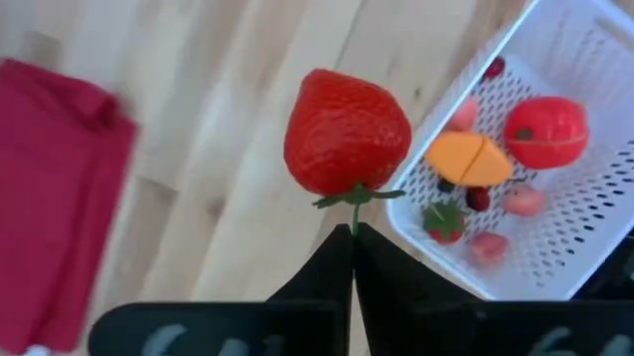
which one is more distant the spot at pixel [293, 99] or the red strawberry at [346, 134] The spot at pixel [293, 99]
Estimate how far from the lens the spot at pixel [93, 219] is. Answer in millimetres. 288 mm
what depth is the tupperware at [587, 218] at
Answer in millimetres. 243 mm
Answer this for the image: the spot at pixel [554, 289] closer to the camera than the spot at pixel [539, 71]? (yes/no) Yes
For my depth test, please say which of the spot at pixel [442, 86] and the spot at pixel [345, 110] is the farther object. The spot at pixel [442, 86]
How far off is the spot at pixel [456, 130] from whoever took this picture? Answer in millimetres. 272 mm
